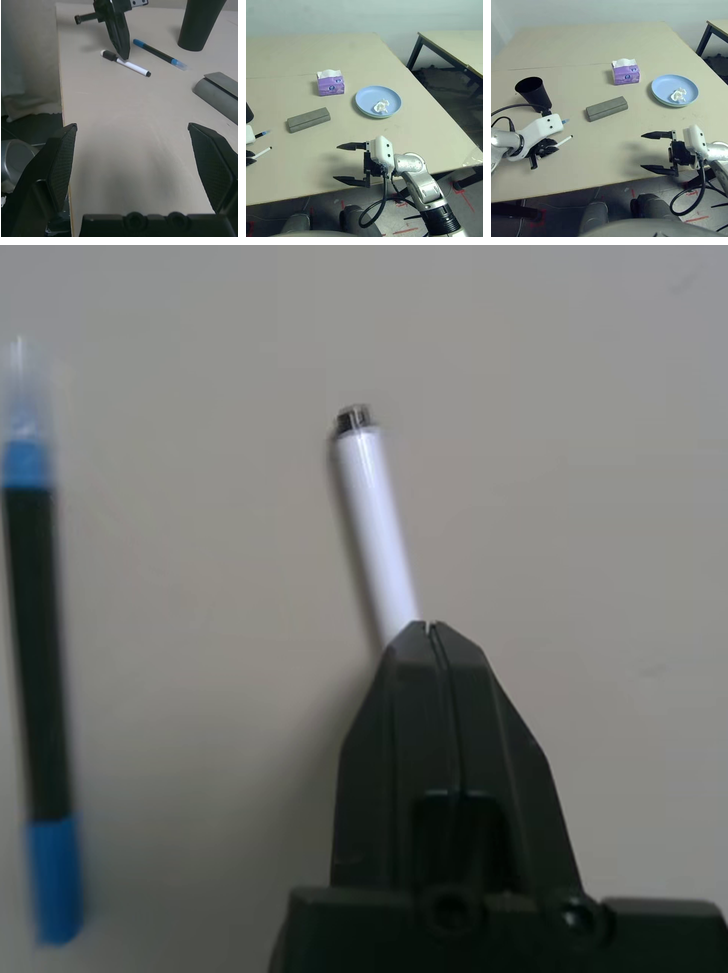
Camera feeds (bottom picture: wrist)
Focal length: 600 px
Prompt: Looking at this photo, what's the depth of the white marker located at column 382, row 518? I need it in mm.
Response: 144

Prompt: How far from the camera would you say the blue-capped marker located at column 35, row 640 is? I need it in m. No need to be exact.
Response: 0.17

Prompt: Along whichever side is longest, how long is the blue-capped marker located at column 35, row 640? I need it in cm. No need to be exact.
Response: 17

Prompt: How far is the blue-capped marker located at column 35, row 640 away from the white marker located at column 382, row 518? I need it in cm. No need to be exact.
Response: 10

